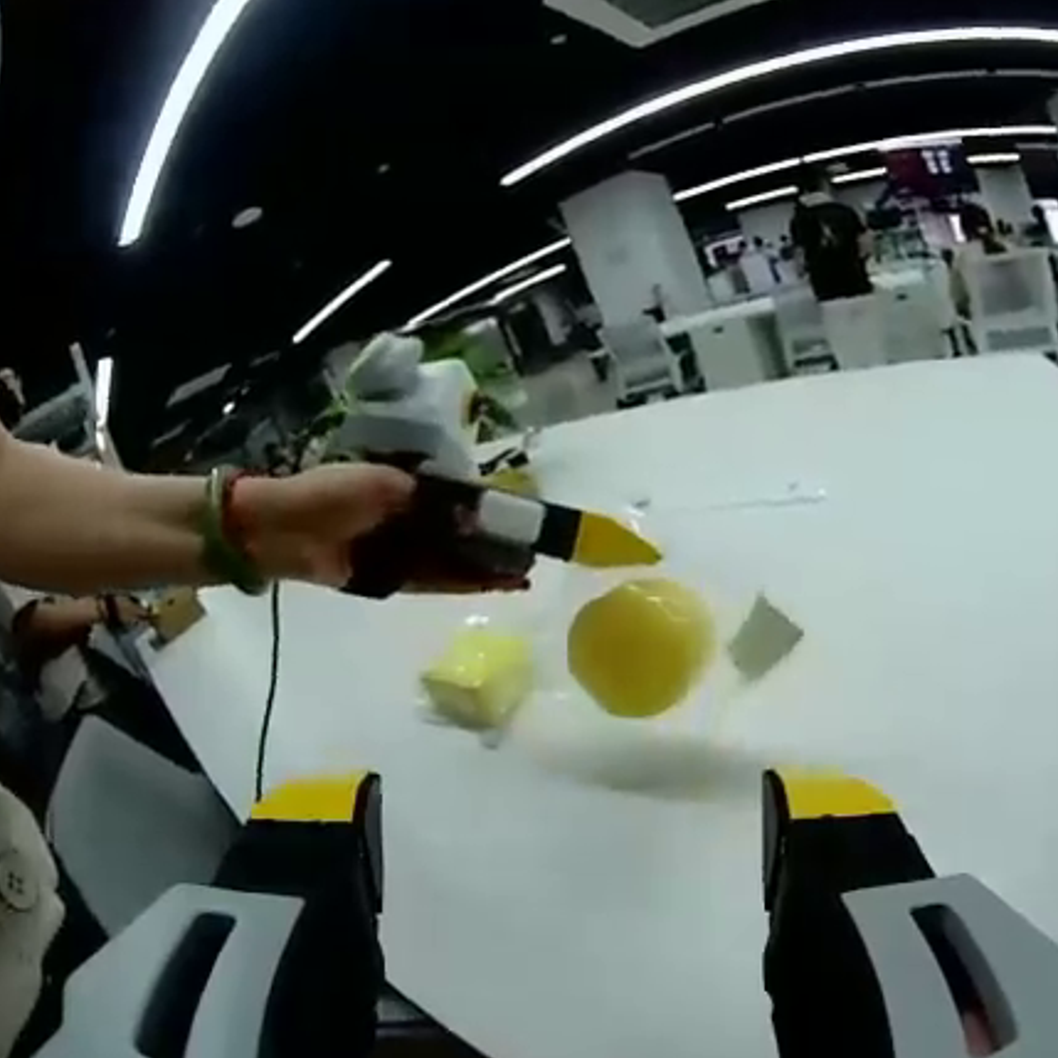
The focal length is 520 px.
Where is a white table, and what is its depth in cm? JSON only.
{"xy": [1012, 533], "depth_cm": 33.6}
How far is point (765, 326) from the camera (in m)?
2.950
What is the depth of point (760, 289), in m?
4.843
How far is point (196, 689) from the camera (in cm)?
71.6
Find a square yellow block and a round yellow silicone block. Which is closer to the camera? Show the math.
Square yellow block: pixel (477, 676), depth ≈ 39.8 cm
Round yellow silicone block: pixel (639, 649), depth ≈ 27.4 cm
Comparison: 27.4 < 39.8
Answer: round yellow silicone block
